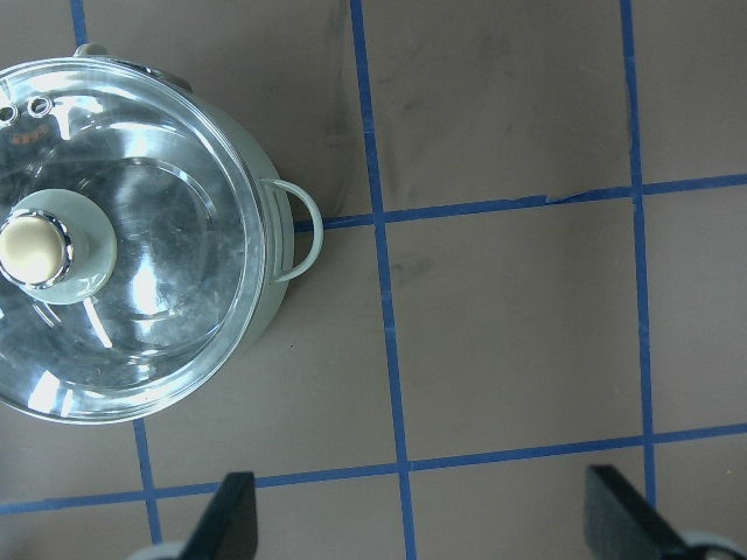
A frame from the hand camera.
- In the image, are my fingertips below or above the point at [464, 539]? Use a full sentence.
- In the image, the fingertips are above the point at [464, 539].
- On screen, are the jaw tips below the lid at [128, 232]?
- Yes.
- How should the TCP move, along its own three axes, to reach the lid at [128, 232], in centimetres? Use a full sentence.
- The displacement from the fingertips to the lid at [128, 232] in the end-effector frame is 17.9 cm left, 7.1 cm up and 21.0 cm forward.
